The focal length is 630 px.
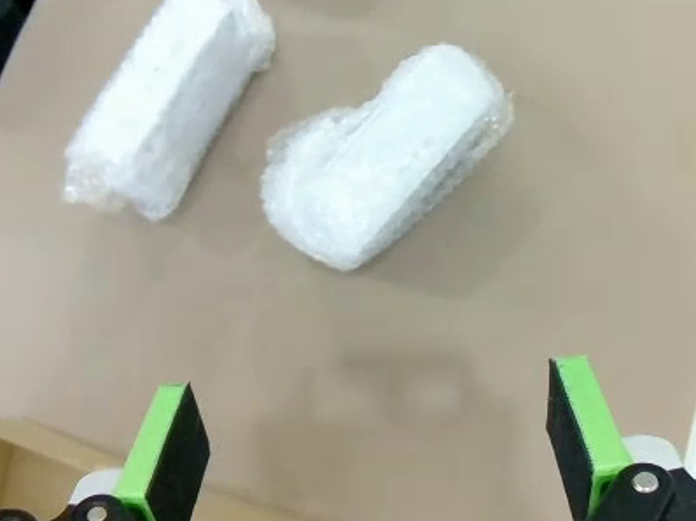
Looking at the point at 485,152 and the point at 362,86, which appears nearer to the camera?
the point at 485,152

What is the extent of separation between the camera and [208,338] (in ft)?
1.402

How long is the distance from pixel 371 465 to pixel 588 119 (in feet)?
0.921

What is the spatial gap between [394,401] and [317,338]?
2.57 inches

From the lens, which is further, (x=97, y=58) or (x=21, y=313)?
(x=97, y=58)

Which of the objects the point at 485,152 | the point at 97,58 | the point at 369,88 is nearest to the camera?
the point at 485,152

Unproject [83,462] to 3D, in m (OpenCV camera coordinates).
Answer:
(-0.160, 0.124, 0.351)

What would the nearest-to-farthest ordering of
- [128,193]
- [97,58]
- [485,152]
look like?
[128,193], [485,152], [97,58]

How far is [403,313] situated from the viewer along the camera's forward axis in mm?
414

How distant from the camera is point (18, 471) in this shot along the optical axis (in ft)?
1.393

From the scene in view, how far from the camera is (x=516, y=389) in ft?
1.300

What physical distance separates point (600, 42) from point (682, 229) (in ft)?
0.501

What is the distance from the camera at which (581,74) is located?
428 mm

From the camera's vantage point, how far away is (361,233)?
34.8cm

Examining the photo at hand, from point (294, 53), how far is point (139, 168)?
15.5 centimetres

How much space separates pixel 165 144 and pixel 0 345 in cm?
21.9

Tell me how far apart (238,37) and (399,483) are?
0.310m

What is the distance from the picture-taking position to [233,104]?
0.446 metres

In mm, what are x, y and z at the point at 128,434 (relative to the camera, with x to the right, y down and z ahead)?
(-155, 125, 422)

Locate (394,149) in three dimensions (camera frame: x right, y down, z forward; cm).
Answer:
(2.6, -6.2, 35.0)

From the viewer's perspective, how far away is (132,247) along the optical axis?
0.446 m

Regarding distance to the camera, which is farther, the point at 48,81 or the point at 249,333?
the point at 48,81

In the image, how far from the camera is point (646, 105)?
16.47 inches
